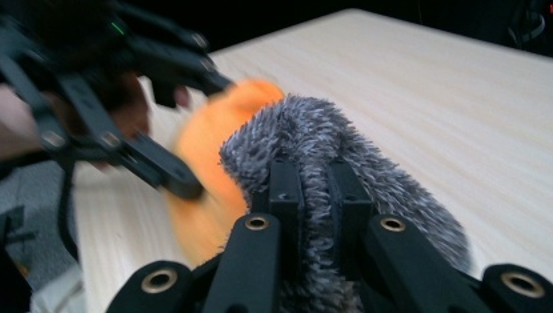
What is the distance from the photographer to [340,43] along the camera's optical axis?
513 millimetres

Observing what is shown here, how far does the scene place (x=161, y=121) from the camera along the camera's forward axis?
37.9 centimetres

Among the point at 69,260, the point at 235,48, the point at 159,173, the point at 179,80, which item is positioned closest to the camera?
the point at 159,173

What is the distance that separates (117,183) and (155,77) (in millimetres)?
165

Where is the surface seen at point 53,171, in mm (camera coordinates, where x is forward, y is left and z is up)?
(1444, 1113, -73)

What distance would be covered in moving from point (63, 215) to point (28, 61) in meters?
0.206

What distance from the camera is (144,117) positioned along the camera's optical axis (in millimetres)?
206

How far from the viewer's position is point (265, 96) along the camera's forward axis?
0.157 m

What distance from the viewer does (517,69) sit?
0.384 metres

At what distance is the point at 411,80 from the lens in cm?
39.2

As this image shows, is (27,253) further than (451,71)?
Yes

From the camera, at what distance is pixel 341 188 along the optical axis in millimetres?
79

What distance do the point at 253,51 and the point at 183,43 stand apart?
1.205ft

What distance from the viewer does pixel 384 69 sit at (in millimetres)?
421

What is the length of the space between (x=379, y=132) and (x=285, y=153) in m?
0.237

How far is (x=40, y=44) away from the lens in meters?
0.142

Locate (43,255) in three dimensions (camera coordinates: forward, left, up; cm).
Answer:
(107.1, 86.3, -36.5)

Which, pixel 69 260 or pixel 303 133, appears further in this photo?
pixel 69 260

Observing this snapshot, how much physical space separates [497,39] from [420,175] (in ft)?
4.710

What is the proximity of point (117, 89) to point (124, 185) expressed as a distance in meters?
0.139

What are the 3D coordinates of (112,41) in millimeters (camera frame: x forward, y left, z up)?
(158, 90, 63)

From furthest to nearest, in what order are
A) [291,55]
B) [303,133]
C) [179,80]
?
[291,55] → [179,80] → [303,133]

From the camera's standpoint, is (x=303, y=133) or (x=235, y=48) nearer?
(x=303, y=133)
